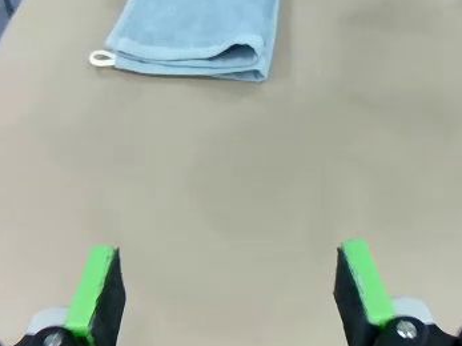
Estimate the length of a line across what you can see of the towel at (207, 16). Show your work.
Physical size ~ 17.9 cm
Endpoints: (124, 10), (276, 21)
Size in the image = sqrt((276 - 124)**2 + (21 - 10)**2) = 152 px
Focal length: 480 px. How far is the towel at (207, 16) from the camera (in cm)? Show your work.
Distance = focal length * physical size / size in the image = 480 * 17.9 / 152 = 56.5 cm
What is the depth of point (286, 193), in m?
0.43
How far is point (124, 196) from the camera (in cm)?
43.3
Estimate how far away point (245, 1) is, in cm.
55.1
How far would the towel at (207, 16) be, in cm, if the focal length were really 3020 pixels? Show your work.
Distance = focal length * physical size / size in the image = 3020 * 17.9 / 152 = 355.6 cm
